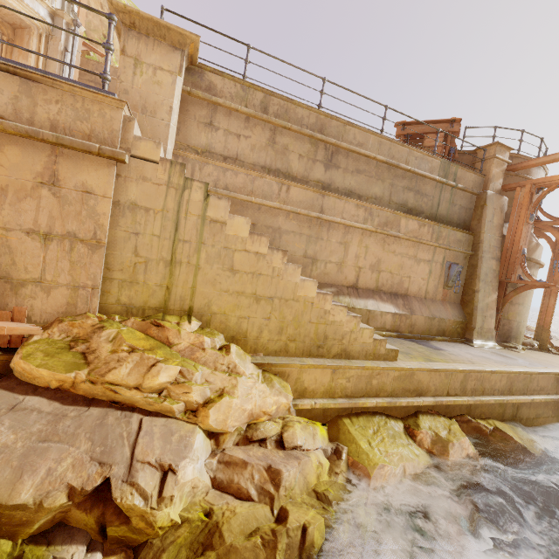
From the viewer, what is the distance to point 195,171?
6.54 m

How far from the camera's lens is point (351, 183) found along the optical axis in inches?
322

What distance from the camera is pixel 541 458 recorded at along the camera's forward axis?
6215mm

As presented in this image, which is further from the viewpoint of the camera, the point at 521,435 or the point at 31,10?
the point at 31,10

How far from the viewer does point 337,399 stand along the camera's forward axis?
16.8ft

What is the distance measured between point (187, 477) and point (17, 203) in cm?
385

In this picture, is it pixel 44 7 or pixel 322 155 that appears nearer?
pixel 322 155

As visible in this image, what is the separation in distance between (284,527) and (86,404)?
8.94 feet

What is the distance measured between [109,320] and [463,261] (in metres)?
10.6

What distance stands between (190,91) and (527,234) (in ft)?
37.3

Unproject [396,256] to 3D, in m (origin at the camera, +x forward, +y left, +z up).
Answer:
(8.77, -3.69, 0.73)

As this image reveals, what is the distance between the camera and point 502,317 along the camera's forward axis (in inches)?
406

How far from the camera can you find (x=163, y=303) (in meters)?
4.15

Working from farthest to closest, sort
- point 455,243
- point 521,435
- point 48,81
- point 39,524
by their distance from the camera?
point 455,243 > point 521,435 > point 48,81 > point 39,524

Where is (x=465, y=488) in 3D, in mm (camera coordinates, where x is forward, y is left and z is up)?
(5430, -3606, -4064)

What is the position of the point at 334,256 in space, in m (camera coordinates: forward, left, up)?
(8.02, -1.57, 0.66)

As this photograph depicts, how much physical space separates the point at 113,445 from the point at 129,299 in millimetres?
1830

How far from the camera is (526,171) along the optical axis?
34.3ft

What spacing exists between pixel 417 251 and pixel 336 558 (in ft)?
26.4

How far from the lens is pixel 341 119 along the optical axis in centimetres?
781

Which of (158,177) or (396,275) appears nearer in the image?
(158,177)

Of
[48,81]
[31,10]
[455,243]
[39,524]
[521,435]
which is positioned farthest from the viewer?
[31,10]

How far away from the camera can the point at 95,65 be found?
544 inches
